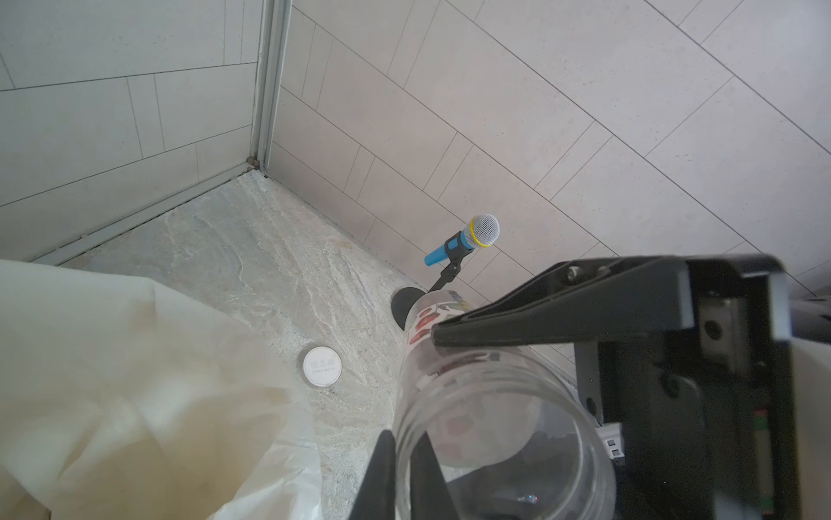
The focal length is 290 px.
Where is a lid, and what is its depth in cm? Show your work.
Location: (321, 362)
Endpoints: (303, 366), (341, 366)
Apparent size = 341 - 303 = 38 px
True size ≈ 6.2 cm
Distance from the camera = focal length × true size / apparent size = 290 × 6.2 / 38 = 47.3 cm
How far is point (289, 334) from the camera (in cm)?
48.5
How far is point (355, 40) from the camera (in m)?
0.51
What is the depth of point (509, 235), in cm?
60.8
